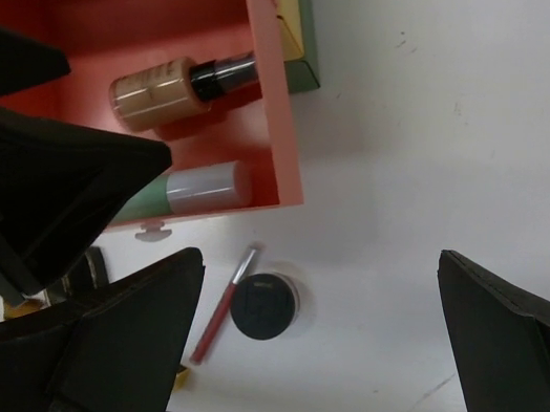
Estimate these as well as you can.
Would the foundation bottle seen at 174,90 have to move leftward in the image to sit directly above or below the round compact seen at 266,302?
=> no
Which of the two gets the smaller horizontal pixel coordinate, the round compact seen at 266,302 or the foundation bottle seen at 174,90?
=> the foundation bottle
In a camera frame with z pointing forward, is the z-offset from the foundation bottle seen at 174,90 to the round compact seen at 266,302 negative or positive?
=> positive
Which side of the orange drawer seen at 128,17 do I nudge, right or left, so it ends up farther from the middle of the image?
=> right
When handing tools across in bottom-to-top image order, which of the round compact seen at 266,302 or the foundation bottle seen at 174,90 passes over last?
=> the foundation bottle
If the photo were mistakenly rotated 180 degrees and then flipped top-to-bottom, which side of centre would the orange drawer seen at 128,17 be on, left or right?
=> right
